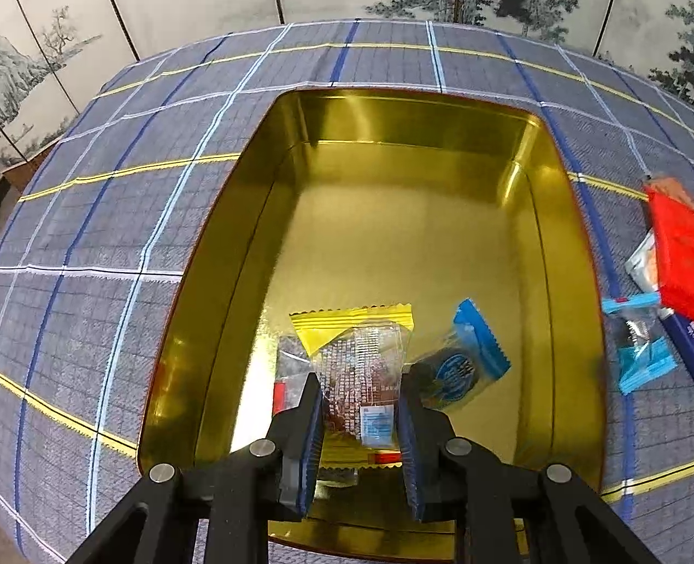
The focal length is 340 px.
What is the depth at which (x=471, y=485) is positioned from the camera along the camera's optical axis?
2.40 inches

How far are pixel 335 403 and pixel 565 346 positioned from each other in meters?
0.113

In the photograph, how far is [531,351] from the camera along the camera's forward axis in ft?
0.499

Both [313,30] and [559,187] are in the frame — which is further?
[313,30]

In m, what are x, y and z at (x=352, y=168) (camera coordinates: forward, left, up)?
(0.221, -0.003, 0.078)

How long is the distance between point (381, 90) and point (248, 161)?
95mm

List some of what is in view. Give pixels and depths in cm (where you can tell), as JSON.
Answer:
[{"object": "gold tin", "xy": [189, 308], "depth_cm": 13.5}, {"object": "shiny blue wrapper", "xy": [464, 362], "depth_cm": 13.4}, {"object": "clear crinkly plastic packet", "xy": [357, 362]}]

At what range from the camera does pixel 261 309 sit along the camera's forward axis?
177 mm

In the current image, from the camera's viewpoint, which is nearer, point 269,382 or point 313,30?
point 269,382

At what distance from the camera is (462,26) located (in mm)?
369

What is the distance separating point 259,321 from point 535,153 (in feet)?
0.646

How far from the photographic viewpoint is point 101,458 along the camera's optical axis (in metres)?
0.140

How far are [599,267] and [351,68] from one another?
0.970ft

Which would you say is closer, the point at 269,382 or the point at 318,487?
the point at 318,487

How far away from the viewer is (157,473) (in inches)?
2.49

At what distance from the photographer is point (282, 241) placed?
0.649ft

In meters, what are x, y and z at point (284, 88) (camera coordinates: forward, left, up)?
(0.289, 0.063, 0.191)

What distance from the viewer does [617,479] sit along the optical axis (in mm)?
110
